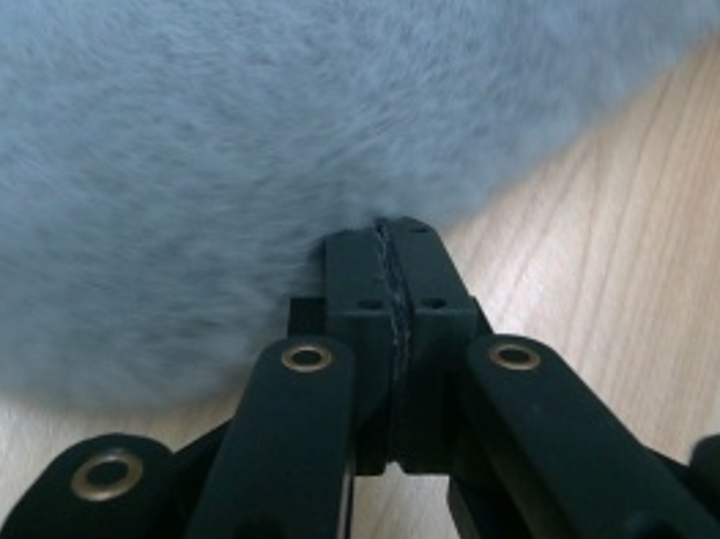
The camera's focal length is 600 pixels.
Given 0.048 m, is the surface at (510, 411) nearer the camera than that? (yes/no) Answer: No.
Do you think the surface at (72, 135) or the surface at (611, 88) is closer to the camera? Reply in plain English. Answer: Going with the surface at (72, 135).
Depth estimate for the surface at (286, 129), please. Give it in m. Reply in plain English. Answer: Somewhere near 0.116 m.
How much farther than the surface at (535, 373) is the surface at (406, 168) from the camera (m)? Reply in plain English. Answer: Around 0.041 m deeper.
What is the distance between the surface at (406, 168) and the surface at (535, 373), measured point to point (m)? Reply in plain English. Answer: Approximately 0.054 m.
If I'm looking through this camera, how far away is the surface at (412, 348) (m)? Reply in plain English. Answer: Roughly 0.082 m from the viewpoint.
The surface at (510, 411) to the surface at (412, 348), how far (m)? Reply in plain English. Answer: Looks like 0.020 m.
